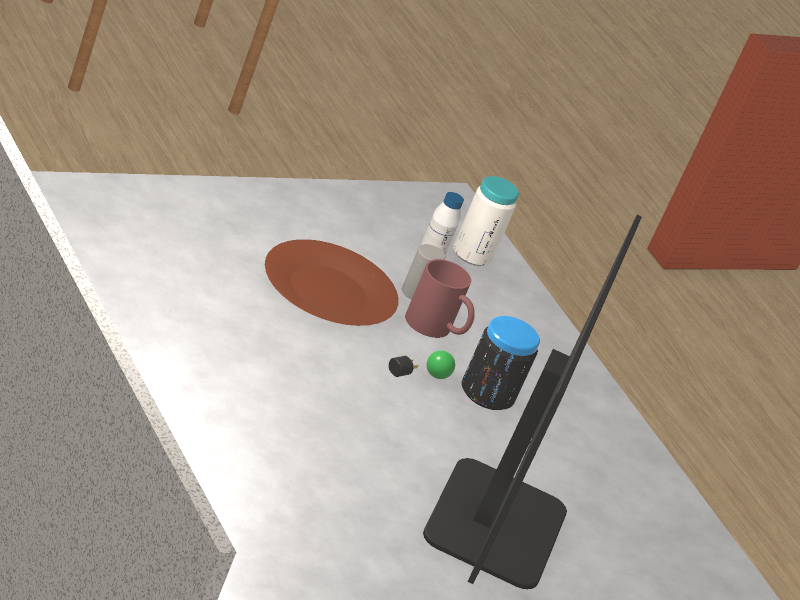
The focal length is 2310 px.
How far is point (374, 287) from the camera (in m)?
3.558
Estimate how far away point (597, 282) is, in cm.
522.3
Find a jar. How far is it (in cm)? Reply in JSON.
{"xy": [486, 221], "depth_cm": 367.8}
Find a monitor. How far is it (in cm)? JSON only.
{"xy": [487, 488], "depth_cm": 323.6}
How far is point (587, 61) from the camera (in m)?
6.141
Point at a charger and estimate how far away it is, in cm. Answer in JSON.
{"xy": [401, 366], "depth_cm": 338.6}
